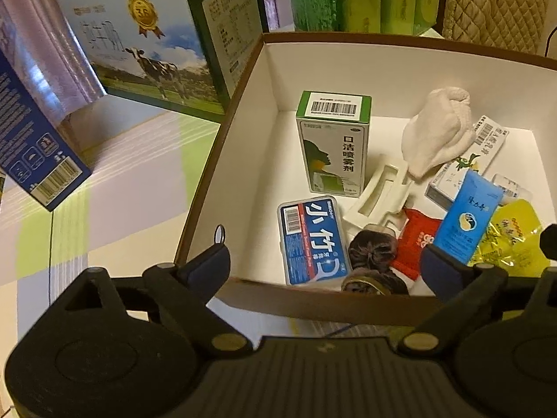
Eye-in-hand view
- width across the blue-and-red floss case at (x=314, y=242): 5 centimetres
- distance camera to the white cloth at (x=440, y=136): 30 centimetres
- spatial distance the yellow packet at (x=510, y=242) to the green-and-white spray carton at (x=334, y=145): 19 centimetres
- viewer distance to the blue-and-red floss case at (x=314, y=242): 27 centimetres
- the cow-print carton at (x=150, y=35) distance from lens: 31 centimetres
